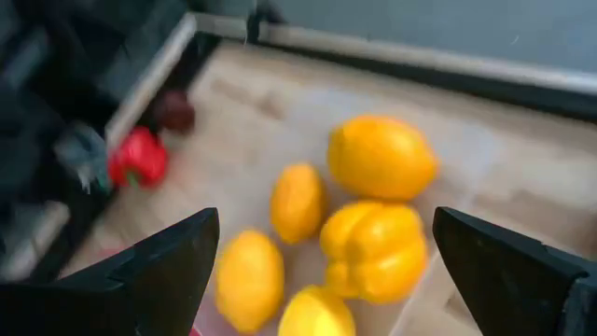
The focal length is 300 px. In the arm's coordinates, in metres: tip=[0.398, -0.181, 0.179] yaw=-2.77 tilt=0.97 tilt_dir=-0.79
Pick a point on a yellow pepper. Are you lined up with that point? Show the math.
Yellow pepper: at (371, 239)
Spot straight below the gripper: (408, 273)
Offset right in the image: about -0.017 m
Offset up in the image: about 0.020 m
Image right, in the arm's axes = (cos(yaw), sin(yaw)) = (cos(-2.77), sin(-2.77)) = (-0.932, -0.363)
Image up, in the arm's axes = (-sin(yaw), cos(yaw)) = (0.363, -0.932)
Move = offset right * image right + offset up * image up = -0.017 * (-0.932, -0.363) + 0.020 * (0.363, -0.932) = (0.023, -0.012) m
Target = tip + move = (0.398, -0.181) + (0.023, -0.012) = (0.421, -0.193) m
Length of the move = sqrt(0.023^2 + (-0.012)^2) = 0.026 m
Lined up (within 0.02 m)? 0.026 >= 0.02, so no
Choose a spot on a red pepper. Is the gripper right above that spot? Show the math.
Red pepper: at (137, 162)
Spot straight below the gripper: (408, 273)
Offset right in the image: about -0.359 m
Offset up in the image: about 0.182 m
Image right, in the arm's axes = (cos(yaw), sin(yaw)) = (cos(-2.77), sin(-2.77)) = (-0.932, -0.363)
Image up, in the arm's axes = (-sin(yaw), cos(yaw)) = (0.363, -0.932)
Move = offset right * image right + offset up * image up = -0.359 * (-0.932, -0.363) + 0.182 * (0.363, -0.932) = (0.401, -0.039) m
Target = tip + move = (0.398, -0.181) + (0.401, -0.039) = (0.799, -0.220) m
Length of the move = sqrt(0.401^2 + (-0.039)^2) = 0.403 m
Lined up (within 0.02 m)? 0.403 >= 0.02, so no
